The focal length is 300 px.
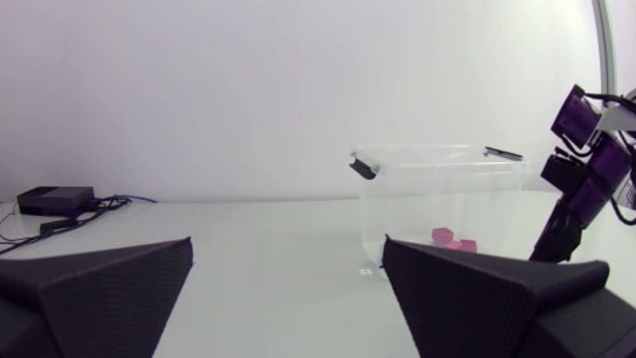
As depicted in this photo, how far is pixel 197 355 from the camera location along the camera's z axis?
0.268 metres

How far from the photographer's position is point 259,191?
2.598ft

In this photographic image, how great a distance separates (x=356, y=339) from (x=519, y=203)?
27.72 inches

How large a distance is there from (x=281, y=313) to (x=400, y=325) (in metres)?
0.149

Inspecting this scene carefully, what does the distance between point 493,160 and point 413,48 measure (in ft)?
1.351

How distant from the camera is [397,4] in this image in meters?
0.706

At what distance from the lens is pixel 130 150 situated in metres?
0.712

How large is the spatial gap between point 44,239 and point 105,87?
0.439 metres

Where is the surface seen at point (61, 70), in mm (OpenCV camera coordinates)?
(-746, -317, 612)

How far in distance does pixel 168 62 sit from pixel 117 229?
1.431ft

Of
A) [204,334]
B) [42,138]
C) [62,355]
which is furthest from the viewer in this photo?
[42,138]

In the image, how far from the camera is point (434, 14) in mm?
724

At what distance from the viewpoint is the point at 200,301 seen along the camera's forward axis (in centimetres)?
36.7

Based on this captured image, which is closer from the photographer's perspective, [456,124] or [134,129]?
[134,129]

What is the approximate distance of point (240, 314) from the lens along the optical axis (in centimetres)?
34.7

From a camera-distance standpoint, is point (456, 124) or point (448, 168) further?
point (456, 124)

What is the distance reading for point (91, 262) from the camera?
0.053 metres

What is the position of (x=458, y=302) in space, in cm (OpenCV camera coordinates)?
(3.6, 3.1, 6.6)

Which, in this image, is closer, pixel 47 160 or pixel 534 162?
pixel 47 160

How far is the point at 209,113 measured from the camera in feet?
2.364

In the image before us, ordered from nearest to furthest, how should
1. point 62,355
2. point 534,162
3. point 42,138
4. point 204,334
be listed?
point 62,355 → point 204,334 → point 42,138 → point 534,162

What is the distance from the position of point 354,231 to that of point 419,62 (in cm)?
48.9

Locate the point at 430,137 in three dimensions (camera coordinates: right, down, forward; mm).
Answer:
(319, -114, 816)
